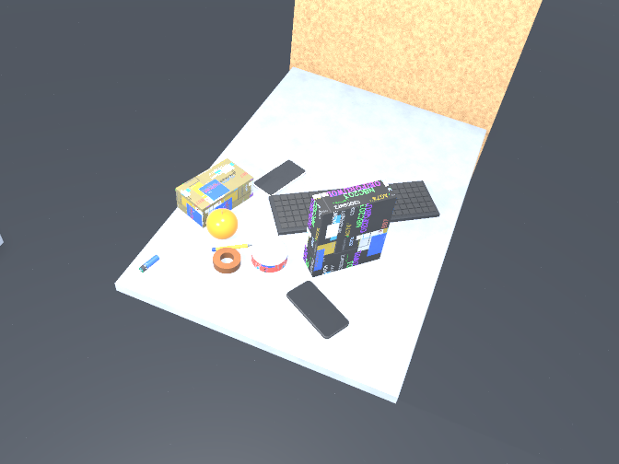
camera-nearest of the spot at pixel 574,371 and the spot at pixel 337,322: spot at pixel 337,322
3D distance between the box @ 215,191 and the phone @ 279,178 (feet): 0.7
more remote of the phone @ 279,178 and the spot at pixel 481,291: spot at pixel 481,291
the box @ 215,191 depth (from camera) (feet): 4.8
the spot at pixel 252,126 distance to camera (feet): 5.7
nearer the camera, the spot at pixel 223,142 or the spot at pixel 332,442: spot at pixel 332,442
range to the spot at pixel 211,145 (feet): 9.6
